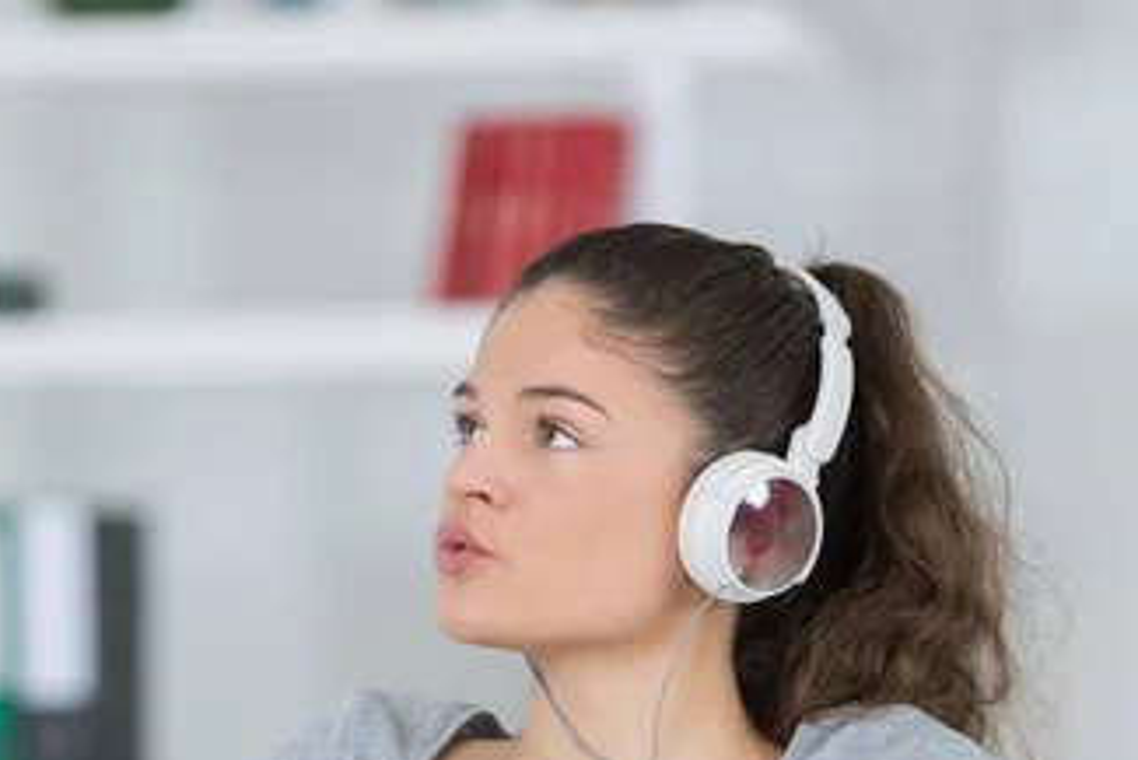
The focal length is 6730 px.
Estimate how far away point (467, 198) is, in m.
7.07
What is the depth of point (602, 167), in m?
6.95
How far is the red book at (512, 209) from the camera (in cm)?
701.2
